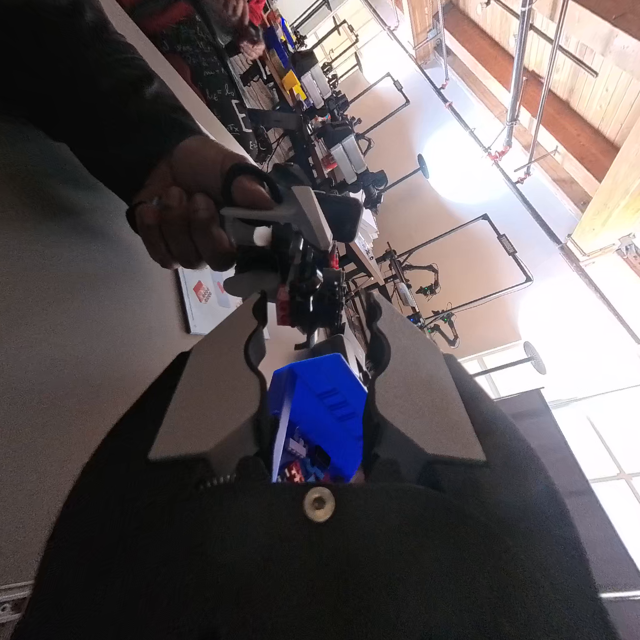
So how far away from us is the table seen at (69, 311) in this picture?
Approx. 173 mm
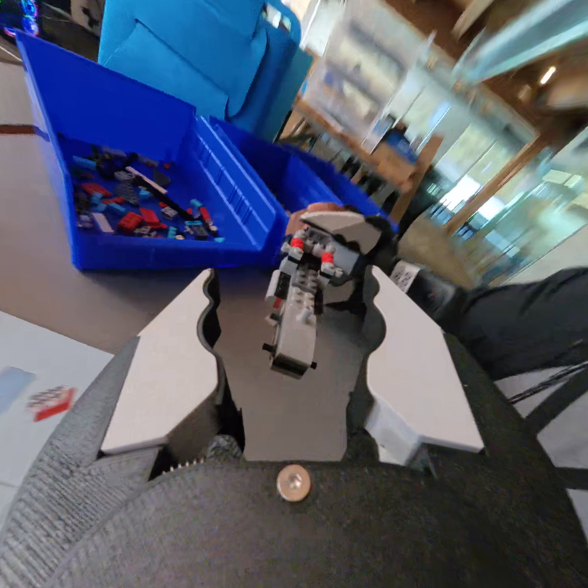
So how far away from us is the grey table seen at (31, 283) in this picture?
Approx. 233 mm
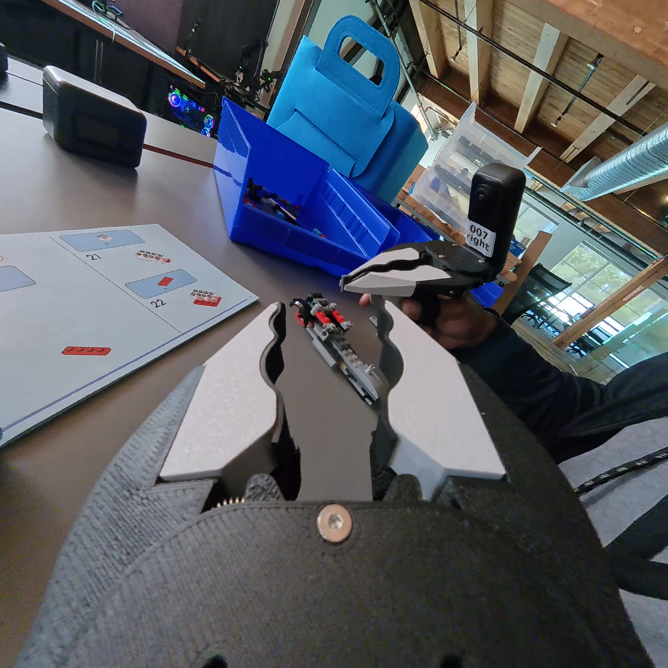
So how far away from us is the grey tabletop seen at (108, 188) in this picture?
Approx. 280 mm
